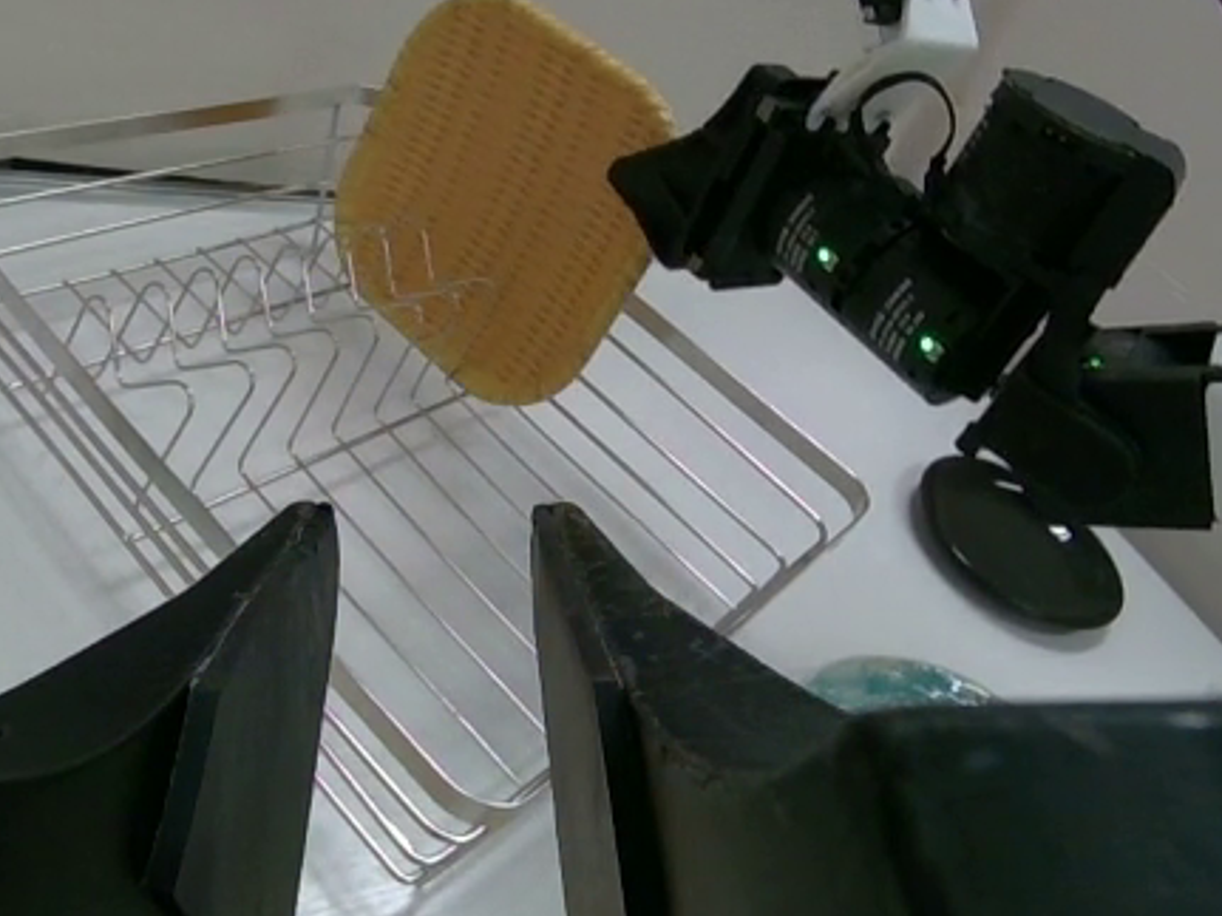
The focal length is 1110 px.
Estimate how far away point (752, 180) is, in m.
0.464
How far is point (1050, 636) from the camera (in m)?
0.714
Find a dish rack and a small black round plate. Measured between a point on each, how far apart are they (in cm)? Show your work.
Dish rack: pixel (160, 310), depth ≈ 65.7 cm
Small black round plate: pixel (1041, 565), depth ≈ 75.7 cm
Difference in the image plane ≈ 59.9 cm
Depth difference = 75.7 - 65.7 = 10.0 cm
Distance = √(difference in the image plane² + depth difference²) = √(59.9² + 10.0²) = 60.7 cm
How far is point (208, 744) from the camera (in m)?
0.082
